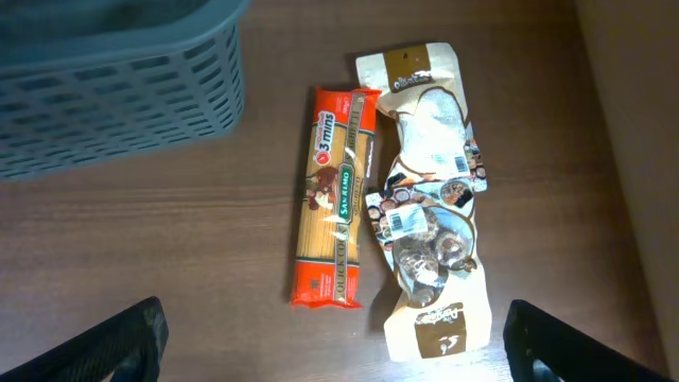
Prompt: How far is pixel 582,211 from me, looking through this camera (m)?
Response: 0.526 m

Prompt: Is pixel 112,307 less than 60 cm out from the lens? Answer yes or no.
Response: yes

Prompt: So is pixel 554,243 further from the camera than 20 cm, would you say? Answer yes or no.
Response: yes

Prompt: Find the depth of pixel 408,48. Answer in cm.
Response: 51.8 cm

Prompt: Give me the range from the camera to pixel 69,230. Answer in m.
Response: 0.436 m

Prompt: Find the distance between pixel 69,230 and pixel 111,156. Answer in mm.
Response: 113 mm

